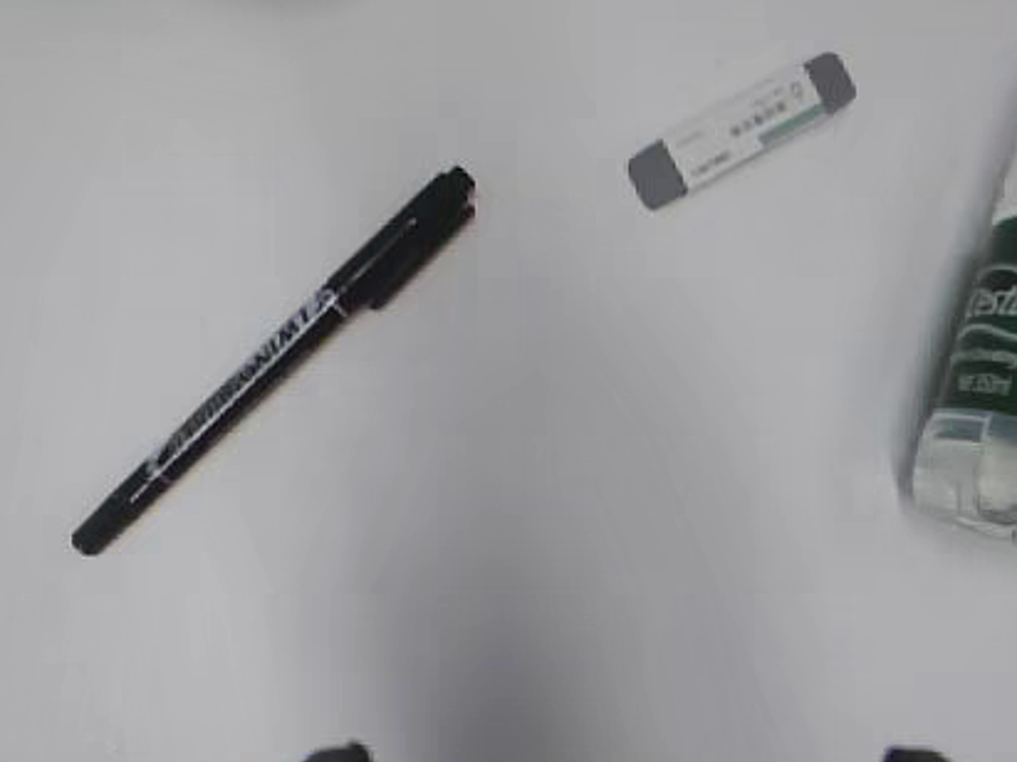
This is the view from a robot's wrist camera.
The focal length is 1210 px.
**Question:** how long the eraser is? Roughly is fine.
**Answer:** 7 centimeters.

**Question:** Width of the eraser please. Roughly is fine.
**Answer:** 2 centimeters.

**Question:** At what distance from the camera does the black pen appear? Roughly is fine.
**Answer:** 32 centimeters.

